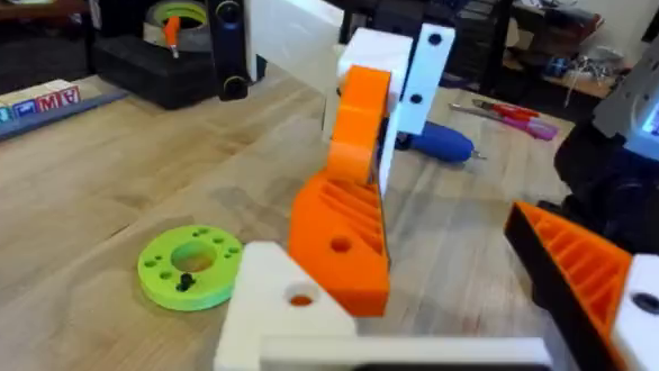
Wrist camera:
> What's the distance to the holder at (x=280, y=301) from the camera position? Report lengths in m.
0.104 m.
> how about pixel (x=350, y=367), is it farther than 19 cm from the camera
No.
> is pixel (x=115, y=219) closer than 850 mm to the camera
Yes.
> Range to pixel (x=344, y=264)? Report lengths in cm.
11.9 cm.
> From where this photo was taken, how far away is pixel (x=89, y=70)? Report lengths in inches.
98.7 in.
